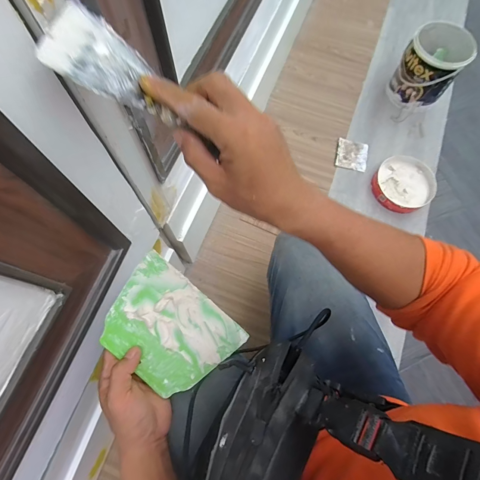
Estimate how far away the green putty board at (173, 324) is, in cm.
38.5
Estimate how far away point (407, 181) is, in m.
0.900
